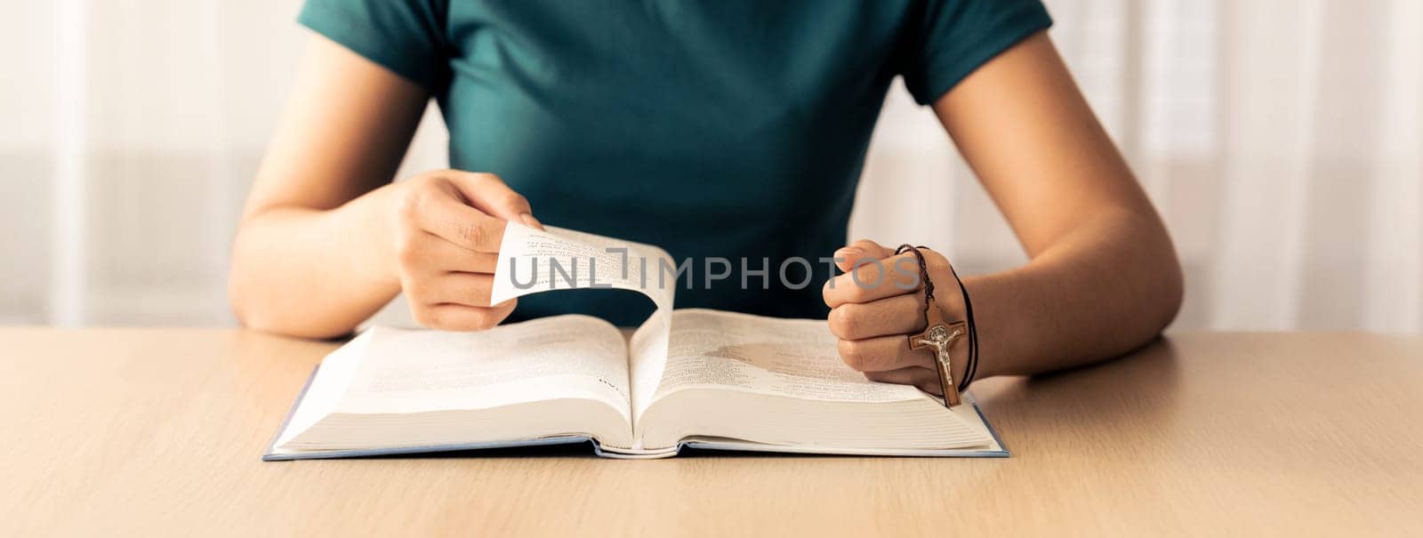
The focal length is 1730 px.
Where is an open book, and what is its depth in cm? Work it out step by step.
Position in the image: (611, 377)
Edge pixels: (320, 372), (975, 405)
Size in the image = √((975 - 320)² + (405 - 372)²) = 656 px
Physical size ≈ 35.6 cm
Distance from the camera = focal length · physical size / size in the image = 1730 · 35.6 / 656 = 93.9 cm
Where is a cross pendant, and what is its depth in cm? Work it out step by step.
Position in the image: (941, 349)
Edge pixels: (931, 302), (952, 405)
Size in the image = √((952 - 931)² + (405 - 302)²) = 105 px
Physical size ≈ 6.0 cm
Distance from the camera = focal length · physical size / size in the image = 1730 · 6.0 / 105 = 98.9 cm
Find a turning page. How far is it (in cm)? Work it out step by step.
Position in the image: (595, 270)
Edge pixels: (507, 227), (669, 336)
Size in the image = √((669 - 507)² + (336 - 227)²) = 195 px
Physical size ≈ 10.8 cm
Distance from the camera = focal length · physical size / size in the image = 1730 · 10.8 / 195 = 95.8 cm
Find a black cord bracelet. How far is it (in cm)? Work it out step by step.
Position in the image: (967, 310)
Edge pixels: (918, 246), (976, 374)
Size in the image = √((976 - 918)² + (374 - 246)²) = 141 px
Physical size ≈ 8.2 cm
Distance from the camera = focal length · physical size / size in the image = 1730 · 8.2 / 141 = 100.6 cm
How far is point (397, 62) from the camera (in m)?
1.28
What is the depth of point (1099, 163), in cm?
124.4
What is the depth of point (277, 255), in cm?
119.4
